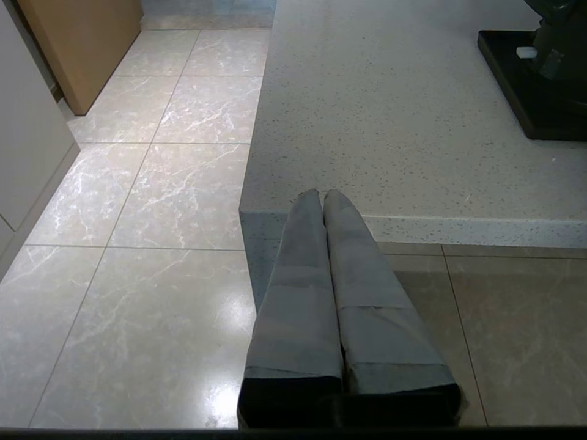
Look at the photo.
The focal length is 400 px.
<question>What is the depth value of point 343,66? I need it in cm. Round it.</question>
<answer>~56cm</answer>
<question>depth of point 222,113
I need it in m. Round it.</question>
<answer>~1.97m</answer>
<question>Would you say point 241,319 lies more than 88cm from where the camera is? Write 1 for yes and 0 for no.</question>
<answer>1</answer>
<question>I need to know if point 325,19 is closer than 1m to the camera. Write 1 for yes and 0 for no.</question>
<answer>1</answer>
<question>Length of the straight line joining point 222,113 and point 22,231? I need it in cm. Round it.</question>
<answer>~102cm</answer>
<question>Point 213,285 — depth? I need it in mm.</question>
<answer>~1295mm</answer>
